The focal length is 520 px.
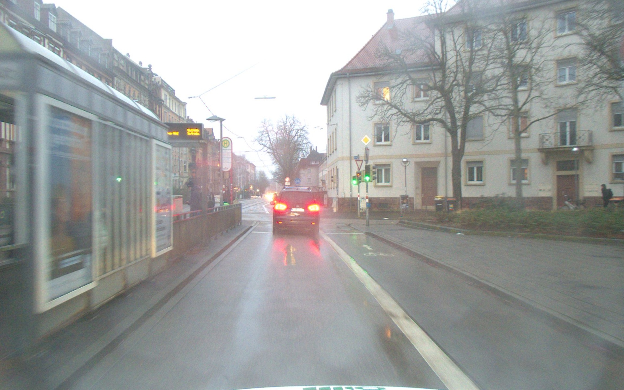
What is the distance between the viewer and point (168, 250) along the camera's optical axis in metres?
9.27

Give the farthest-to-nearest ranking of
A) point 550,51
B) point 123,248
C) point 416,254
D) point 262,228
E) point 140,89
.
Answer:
point 140,89 > point 262,228 > point 416,254 > point 123,248 > point 550,51

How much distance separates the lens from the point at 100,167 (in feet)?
19.6

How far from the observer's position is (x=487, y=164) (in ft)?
121

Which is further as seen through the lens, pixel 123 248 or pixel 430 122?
pixel 430 122

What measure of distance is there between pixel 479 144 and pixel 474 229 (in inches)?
822

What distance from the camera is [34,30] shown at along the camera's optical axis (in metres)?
4.68

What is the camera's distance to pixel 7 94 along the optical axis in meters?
4.63

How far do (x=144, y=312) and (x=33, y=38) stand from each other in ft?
10.6

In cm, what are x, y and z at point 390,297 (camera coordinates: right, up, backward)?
(109, -148, -775)

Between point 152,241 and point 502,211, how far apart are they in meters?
13.4

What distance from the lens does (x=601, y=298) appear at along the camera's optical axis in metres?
7.21

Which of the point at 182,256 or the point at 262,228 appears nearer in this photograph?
the point at 182,256

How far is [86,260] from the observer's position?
18.7ft

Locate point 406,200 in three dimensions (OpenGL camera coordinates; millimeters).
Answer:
(6294, -574, -36892)

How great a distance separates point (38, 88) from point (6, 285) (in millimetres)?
1641

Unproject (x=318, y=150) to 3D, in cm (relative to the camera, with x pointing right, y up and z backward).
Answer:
(9, 204, -2757)

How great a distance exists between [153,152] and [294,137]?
61.8 meters

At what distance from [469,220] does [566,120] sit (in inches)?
477

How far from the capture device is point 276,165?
68.2m

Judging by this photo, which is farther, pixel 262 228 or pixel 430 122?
pixel 430 122

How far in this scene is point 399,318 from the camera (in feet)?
21.3

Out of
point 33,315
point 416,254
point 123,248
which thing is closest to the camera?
point 33,315
